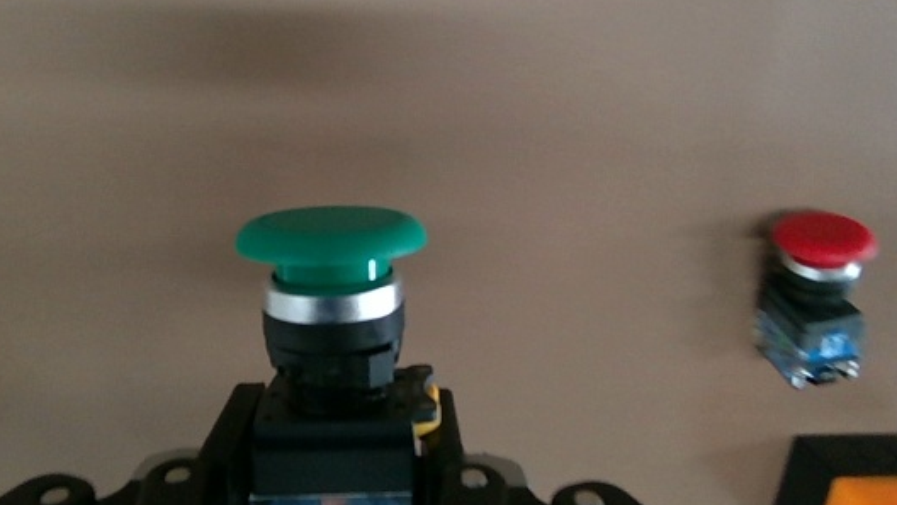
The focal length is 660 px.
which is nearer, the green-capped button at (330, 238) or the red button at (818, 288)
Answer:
The green-capped button
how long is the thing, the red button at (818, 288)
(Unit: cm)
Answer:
About 8.5 cm
